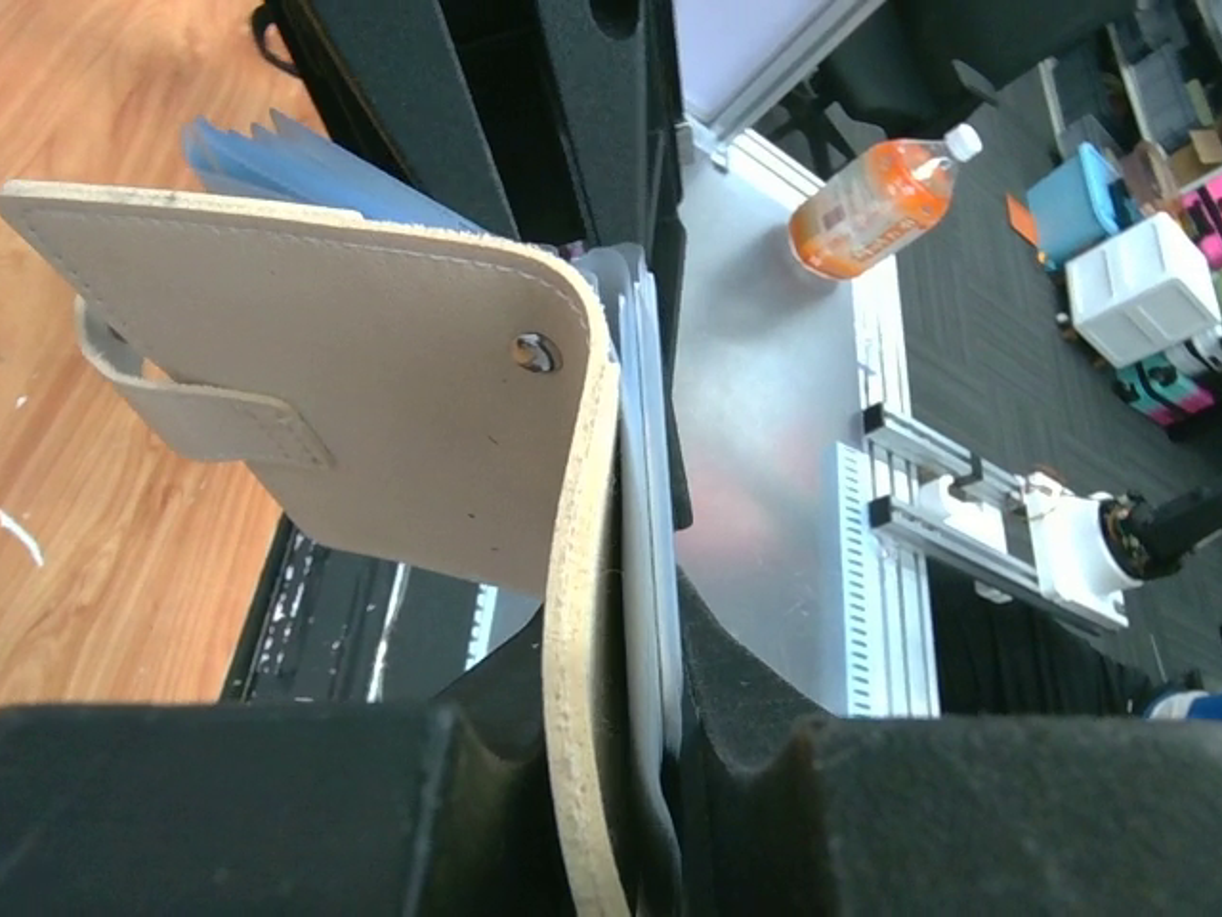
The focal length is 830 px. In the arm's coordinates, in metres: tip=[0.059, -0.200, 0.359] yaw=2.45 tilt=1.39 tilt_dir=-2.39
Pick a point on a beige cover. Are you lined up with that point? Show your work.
Beige cover: at (327, 323)
Going straight down, the gripper lands at: (230, 765)
Gap right in the picture ≈ -0.063 m (measured in the arm's xy plane; from this camera angle, the point appears right of the landing spot)
Gap up in the picture ≈ 0.012 m
Picture right, in the arm's axes = (cos(yaw), sin(yaw)) = (cos(2.45), sin(2.45)) = (-0.770, 0.638)
Picture up, in the arm's axes = (-sin(yaw), cos(yaw)) = (-0.638, -0.770)
Move = gap right * picture right + gap up * picture up = -0.063 * (-0.770, 0.638) + 0.012 * (-0.638, -0.770) = (0.041, -0.049) m
Goal = tip + move = (0.059, -0.200) + (0.041, -0.049) = (0.100, -0.249) m
Distance to move = sqrt(0.041^2 + (-0.049)^2) = 0.064 m
Lined up (within 0.02 m)? 0.064 >= 0.02, so no
